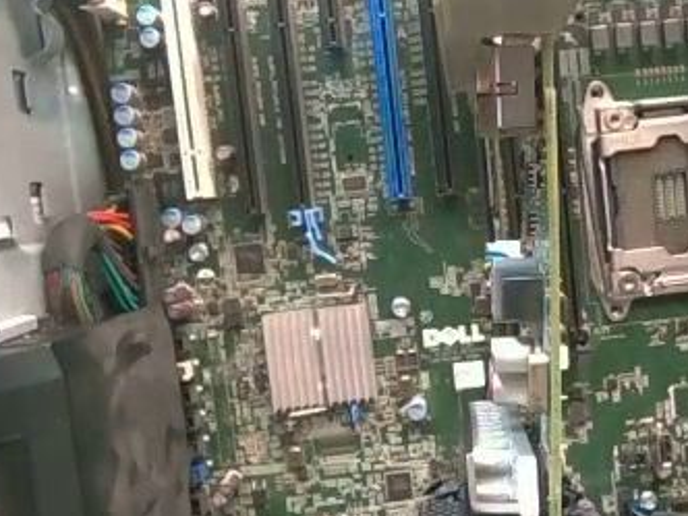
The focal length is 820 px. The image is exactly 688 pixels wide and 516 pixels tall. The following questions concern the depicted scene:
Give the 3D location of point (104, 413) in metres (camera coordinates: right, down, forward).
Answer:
(-0.074, 0.049, 0.269)

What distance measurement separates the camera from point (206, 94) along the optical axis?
35.3 centimetres

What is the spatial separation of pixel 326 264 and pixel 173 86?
9.5 centimetres

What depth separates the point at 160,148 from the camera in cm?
35.7

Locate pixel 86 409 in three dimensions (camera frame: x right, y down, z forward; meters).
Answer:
(-0.077, 0.046, 0.258)

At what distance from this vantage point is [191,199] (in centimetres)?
34.6

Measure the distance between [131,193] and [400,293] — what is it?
116 mm

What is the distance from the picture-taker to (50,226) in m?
0.309

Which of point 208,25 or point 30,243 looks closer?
point 30,243

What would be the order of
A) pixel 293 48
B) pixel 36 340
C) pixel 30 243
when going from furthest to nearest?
1. pixel 293 48
2. pixel 30 243
3. pixel 36 340

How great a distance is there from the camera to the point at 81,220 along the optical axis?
0.305 m

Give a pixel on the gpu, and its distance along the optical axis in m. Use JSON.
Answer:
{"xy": [506, 510], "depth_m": 0.118}

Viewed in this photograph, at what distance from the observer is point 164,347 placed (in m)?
0.330

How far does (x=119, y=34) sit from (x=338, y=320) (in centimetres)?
14.9

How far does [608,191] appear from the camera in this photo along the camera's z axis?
0.335m

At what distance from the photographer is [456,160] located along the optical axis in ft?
1.130

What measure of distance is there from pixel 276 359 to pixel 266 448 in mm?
41

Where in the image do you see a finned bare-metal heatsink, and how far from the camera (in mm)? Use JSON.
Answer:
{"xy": [316, 359], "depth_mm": 353}
